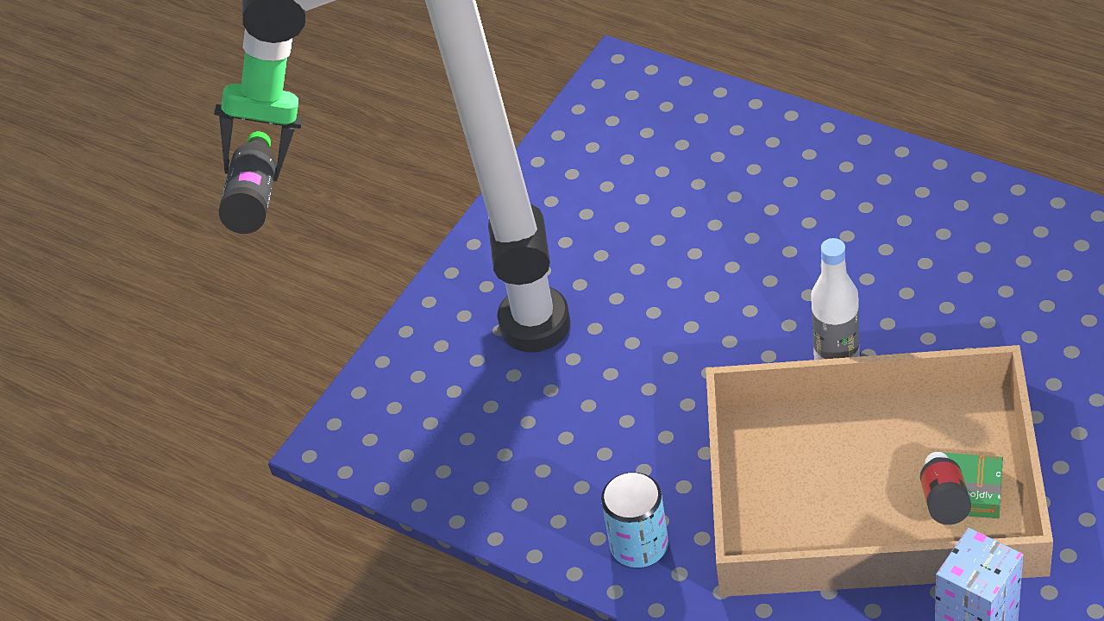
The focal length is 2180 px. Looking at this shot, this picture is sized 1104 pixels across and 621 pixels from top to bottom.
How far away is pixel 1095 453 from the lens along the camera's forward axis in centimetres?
275.2

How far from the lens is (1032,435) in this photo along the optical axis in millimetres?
2691

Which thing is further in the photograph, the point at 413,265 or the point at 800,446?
the point at 413,265

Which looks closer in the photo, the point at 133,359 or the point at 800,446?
the point at 800,446

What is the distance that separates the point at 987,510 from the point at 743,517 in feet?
0.988

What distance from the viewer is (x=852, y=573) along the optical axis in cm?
264.4

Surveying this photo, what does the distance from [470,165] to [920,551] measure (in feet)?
5.809

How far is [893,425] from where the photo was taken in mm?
2814

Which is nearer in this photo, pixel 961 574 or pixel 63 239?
pixel 961 574

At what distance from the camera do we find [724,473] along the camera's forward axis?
2.798m

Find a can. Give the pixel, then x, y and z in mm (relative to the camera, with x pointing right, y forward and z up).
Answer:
[635, 519], at (101, 2643, -253)

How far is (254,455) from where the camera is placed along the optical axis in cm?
379.0

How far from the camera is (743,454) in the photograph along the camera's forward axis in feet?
9.231

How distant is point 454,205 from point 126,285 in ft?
2.070

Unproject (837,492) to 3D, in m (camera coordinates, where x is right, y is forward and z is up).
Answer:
(0.361, 2.758, -0.231)

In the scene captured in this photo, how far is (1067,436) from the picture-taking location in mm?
2773

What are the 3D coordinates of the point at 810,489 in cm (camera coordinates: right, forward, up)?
(32.7, 276.6, -22.7)

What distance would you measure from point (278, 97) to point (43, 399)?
1.473 metres
